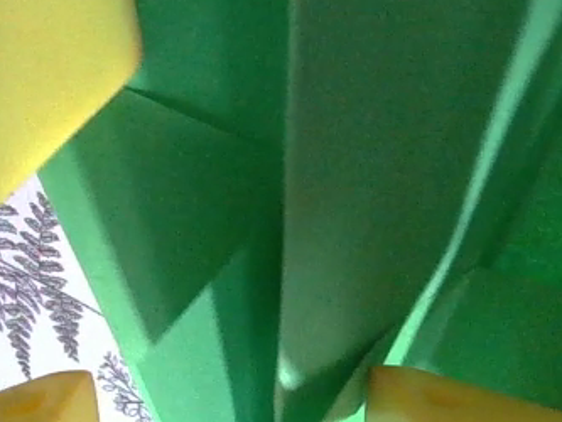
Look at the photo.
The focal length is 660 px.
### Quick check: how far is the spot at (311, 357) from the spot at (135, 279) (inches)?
around 1.4 in

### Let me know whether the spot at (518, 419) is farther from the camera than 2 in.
yep

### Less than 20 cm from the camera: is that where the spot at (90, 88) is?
yep

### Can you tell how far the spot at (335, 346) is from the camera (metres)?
around 0.103 m

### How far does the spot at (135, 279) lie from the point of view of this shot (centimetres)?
around 11.9 cm

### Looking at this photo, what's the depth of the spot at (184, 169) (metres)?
around 0.111 m

